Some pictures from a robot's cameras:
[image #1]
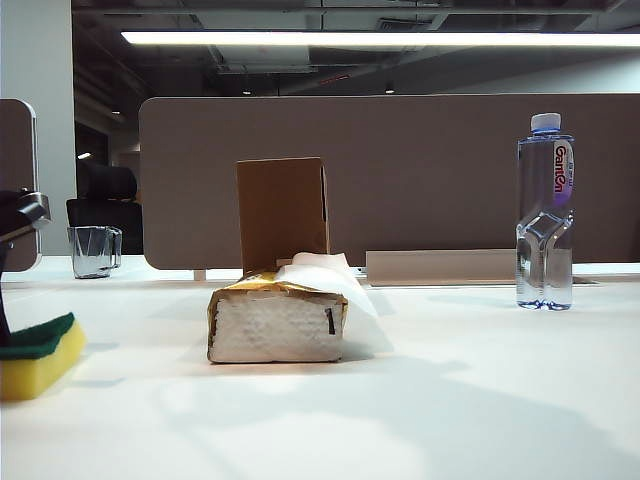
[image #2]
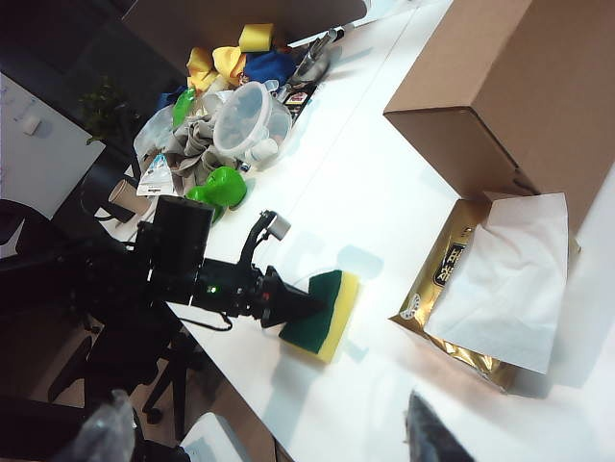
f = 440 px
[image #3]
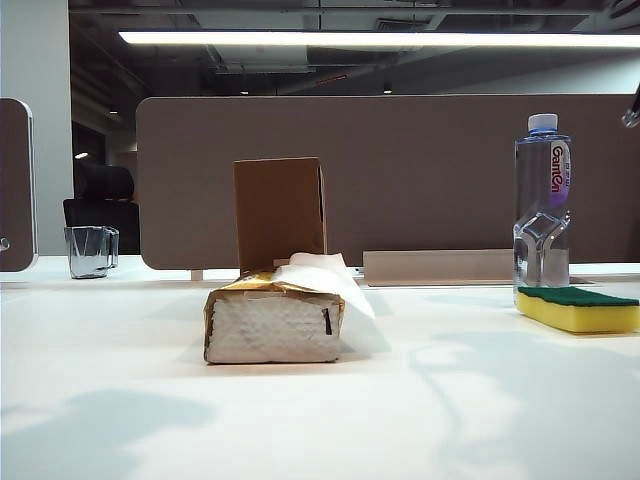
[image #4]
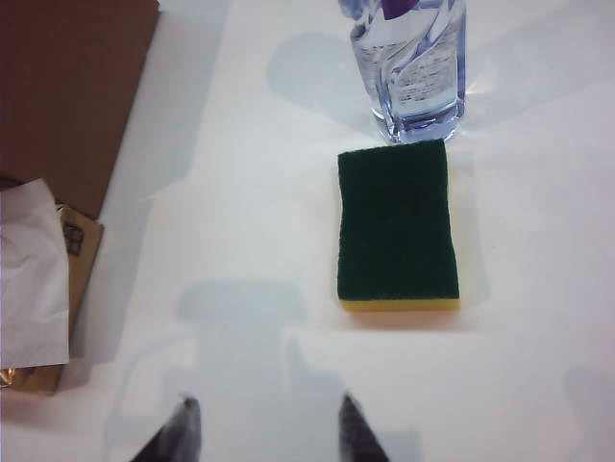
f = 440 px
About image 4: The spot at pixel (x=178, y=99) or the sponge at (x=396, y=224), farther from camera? The spot at pixel (x=178, y=99).
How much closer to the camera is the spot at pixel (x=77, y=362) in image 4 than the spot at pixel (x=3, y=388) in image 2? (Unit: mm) 3431 millimeters.
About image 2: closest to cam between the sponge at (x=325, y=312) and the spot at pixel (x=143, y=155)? The sponge at (x=325, y=312).
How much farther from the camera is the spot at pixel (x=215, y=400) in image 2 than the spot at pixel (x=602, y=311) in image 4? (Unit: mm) 1679 millimeters.
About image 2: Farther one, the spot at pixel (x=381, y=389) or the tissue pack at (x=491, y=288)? The spot at pixel (x=381, y=389).
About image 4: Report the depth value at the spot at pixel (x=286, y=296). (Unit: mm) 300 millimeters.
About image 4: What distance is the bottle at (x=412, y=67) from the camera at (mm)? 241 millimeters.
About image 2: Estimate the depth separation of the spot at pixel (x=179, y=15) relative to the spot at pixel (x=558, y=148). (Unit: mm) 969 millimeters.
